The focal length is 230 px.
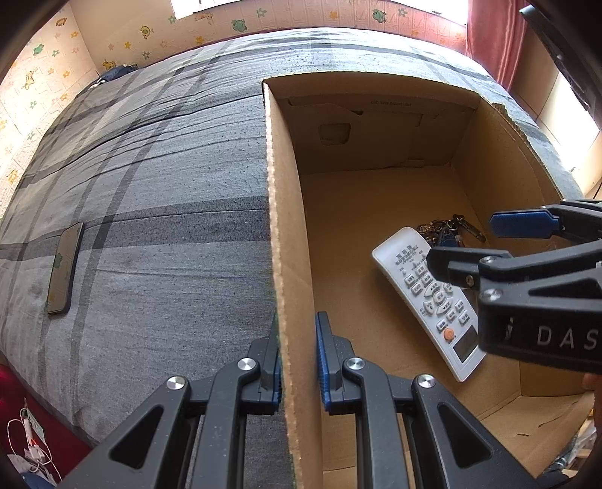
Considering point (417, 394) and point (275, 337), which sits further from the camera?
point (275, 337)

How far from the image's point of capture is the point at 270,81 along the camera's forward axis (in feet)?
0.455

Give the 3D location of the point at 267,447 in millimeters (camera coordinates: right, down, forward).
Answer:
(-23, 144, 135)

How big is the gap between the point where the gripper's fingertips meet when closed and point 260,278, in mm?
73

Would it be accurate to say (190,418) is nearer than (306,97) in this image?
Yes

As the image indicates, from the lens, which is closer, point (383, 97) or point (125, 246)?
point (383, 97)

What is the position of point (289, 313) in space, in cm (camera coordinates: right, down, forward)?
(-0.3, 1.8, 7.6)

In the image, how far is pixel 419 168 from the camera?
23.2 cm

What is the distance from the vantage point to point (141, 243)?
0.730ft

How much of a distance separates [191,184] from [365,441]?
29.1 centimetres

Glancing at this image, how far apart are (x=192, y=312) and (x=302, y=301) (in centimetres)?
13.4

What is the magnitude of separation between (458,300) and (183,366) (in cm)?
23.3

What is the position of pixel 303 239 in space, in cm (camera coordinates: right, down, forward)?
(0.3, -1.1, 11.9)

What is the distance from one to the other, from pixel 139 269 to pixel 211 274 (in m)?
0.093

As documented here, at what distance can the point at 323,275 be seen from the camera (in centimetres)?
19.1

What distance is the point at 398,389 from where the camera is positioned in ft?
0.224

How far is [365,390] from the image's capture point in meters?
0.065

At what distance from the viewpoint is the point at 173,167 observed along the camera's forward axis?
0.272 meters

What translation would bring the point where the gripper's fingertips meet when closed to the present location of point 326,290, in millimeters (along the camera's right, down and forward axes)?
(24, -10, 55)

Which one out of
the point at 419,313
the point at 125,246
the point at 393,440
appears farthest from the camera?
the point at 125,246

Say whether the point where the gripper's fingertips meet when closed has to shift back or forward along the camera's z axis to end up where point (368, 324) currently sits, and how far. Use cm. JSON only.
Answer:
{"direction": "forward", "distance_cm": 4.1}

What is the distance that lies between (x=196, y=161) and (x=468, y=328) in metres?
0.355

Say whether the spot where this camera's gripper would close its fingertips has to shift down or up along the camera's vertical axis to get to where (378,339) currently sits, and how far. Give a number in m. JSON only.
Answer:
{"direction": "down", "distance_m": 0.027}

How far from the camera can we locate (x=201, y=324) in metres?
0.180

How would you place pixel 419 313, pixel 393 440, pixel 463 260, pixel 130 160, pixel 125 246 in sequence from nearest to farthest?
pixel 393 440, pixel 463 260, pixel 419 313, pixel 125 246, pixel 130 160

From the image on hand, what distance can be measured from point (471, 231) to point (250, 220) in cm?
23.0

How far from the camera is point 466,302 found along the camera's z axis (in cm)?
15.0
